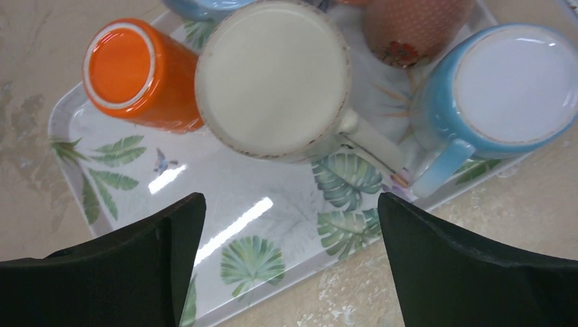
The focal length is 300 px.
What depth direction, closer to the camera or farther from it, takes the leaf-print tray at pixel <292, 214> to the handle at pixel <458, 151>?
A. closer
B. farther
A.

If the gripper travels 6 cm the way it's pointing, do its fingertips pass the point level with the orange mug?
A. Yes
B. No
B.

Which direction, right or left, gets the handle over to the orange mug?
A. right
B. left
B.

Direction check: does moving the leaf-print tray at pixel <292, 214> to the orange mug mean going left or right in the image?
A. left
B. right
A.

In the image, is the leaf-print tray at pixel <292, 214> down or up with respect to the handle?
A. down
B. up
A.

If you start at the handle and move toward the orange mug in the picture, do you go down or up?
A. up
B. down
A.

